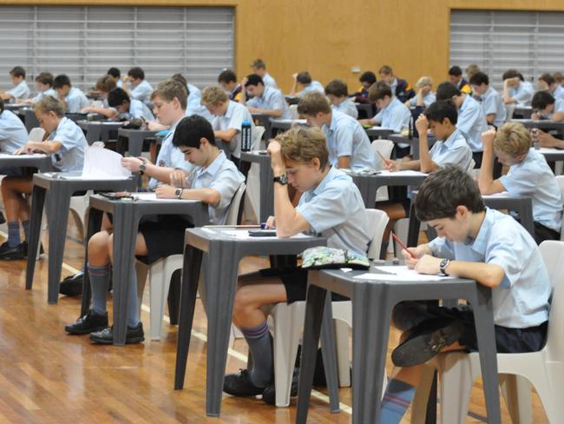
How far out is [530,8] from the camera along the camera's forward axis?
79.6 ft

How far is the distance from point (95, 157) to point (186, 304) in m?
2.42

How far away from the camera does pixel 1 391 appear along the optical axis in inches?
221

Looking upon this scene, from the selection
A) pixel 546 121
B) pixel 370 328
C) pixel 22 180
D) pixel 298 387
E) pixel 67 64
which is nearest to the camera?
pixel 370 328

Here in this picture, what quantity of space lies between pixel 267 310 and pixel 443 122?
12.3ft

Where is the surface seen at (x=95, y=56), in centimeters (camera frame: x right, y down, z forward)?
(-297, -248, 2278)

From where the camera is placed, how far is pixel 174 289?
7289 millimetres

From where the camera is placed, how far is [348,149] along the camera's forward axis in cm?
951

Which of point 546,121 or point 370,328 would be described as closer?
point 370,328

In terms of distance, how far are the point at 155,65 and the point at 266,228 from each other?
17.7 meters

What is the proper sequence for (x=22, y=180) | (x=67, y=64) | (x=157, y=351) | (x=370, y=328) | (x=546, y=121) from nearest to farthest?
(x=370, y=328)
(x=157, y=351)
(x=22, y=180)
(x=546, y=121)
(x=67, y=64)

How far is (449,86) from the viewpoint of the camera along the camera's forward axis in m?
12.4

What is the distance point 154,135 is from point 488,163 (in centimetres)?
525

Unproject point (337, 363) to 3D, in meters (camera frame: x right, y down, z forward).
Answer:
(0.21, 0.59, 5.53)

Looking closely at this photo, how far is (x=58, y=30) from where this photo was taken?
22.5 m

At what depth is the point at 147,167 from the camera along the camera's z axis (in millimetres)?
7235

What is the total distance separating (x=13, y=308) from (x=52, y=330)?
75 centimetres

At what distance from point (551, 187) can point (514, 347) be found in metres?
3.10

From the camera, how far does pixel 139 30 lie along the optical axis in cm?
2278

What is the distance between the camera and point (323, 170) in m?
5.34

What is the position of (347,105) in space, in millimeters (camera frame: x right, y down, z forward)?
(733, -1189, 15945)

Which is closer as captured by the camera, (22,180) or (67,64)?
(22,180)
